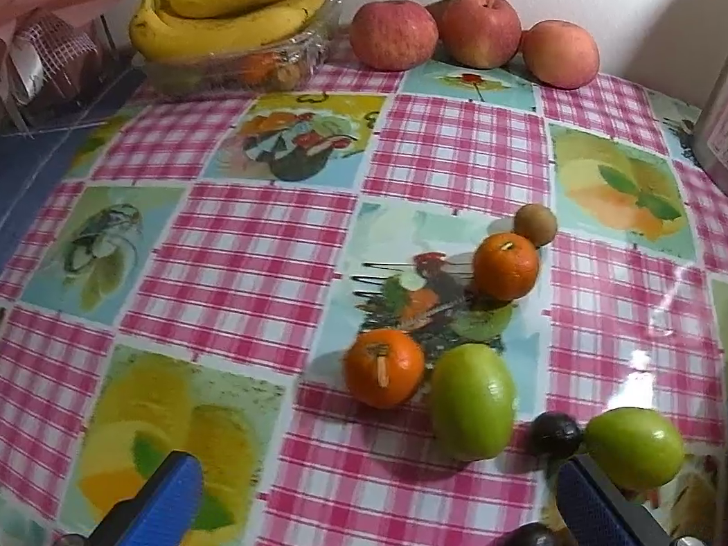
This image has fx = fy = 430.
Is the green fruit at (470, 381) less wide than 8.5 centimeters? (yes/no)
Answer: Yes.
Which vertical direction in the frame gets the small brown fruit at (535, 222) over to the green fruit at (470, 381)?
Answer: down
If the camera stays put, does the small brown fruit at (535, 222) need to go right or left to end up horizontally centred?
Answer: left
